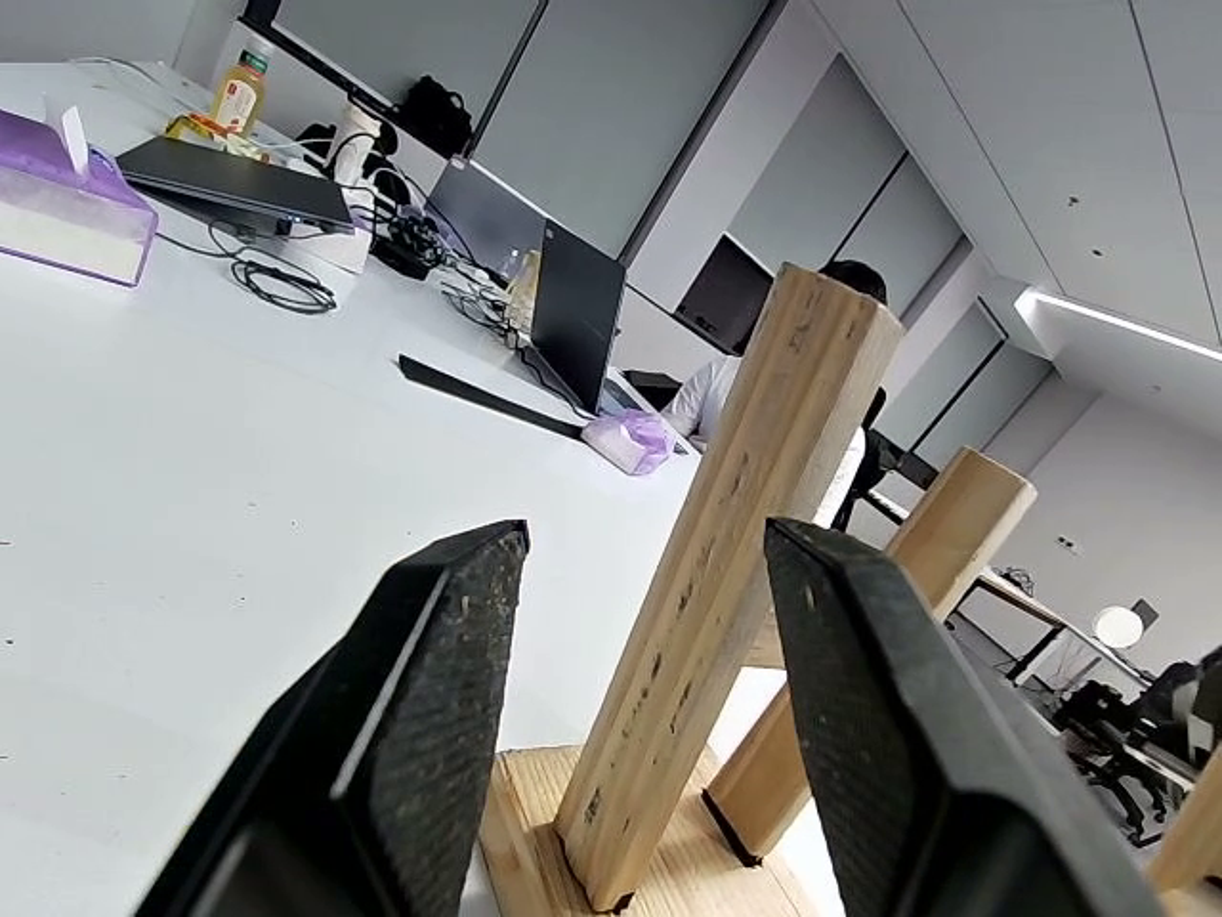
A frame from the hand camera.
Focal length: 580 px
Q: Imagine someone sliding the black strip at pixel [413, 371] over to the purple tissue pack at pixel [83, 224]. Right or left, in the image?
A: left
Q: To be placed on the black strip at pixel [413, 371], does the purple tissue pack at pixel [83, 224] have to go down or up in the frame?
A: down
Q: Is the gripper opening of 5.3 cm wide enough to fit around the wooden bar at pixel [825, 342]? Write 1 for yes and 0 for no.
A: 1
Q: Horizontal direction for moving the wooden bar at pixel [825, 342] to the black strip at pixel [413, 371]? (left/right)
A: left
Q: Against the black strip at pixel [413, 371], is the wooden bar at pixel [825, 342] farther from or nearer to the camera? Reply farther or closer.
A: closer
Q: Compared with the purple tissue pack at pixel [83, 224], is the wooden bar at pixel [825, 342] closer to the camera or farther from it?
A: closer
